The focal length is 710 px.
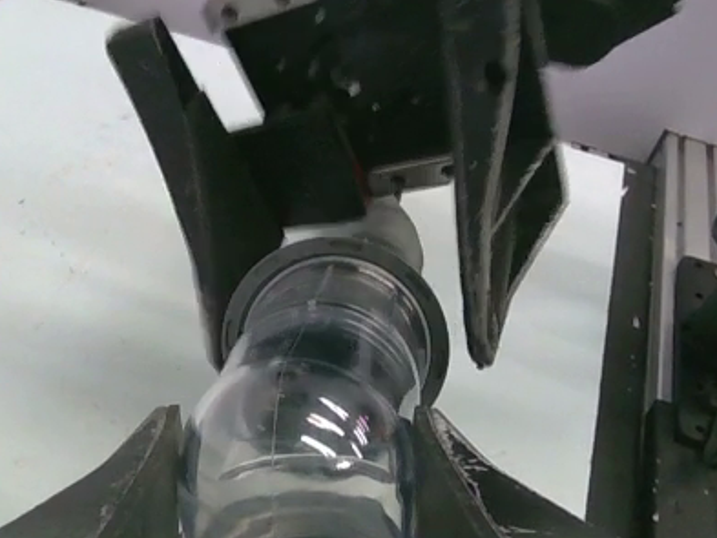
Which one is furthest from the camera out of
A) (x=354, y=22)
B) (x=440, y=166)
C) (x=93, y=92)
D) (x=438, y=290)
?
(x=93, y=92)

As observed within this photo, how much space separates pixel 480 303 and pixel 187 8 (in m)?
0.751

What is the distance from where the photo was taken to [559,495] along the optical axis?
17.78 inches

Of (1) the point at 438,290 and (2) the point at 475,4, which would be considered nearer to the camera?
(2) the point at 475,4

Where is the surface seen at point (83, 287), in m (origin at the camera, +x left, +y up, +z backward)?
(0.201, -0.013, -0.512)

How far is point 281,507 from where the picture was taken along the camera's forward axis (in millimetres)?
108

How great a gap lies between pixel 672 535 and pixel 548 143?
0.316 metres

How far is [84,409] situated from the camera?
17.29 inches

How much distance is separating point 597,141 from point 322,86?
62.6 cm

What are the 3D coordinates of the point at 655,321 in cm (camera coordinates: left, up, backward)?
(-23.5, -4.3, -58.0)

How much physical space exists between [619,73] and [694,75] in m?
0.069

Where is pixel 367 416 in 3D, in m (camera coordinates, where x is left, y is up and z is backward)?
(-0.002, -0.026, -0.127)

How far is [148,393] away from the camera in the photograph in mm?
456

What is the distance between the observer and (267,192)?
0.279 metres

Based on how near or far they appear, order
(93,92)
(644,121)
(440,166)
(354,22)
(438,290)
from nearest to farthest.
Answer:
(354,22), (440,166), (438,290), (93,92), (644,121)

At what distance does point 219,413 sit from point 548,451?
392 millimetres

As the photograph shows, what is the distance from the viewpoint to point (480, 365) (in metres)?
0.210

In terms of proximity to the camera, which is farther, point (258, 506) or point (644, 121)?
point (644, 121)

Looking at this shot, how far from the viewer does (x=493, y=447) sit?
0.468 metres

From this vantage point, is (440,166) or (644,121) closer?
(440,166)

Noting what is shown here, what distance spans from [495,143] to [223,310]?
102 millimetres

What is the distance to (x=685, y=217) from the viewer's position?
26.87 inches

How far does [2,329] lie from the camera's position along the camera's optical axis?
0.474 metres
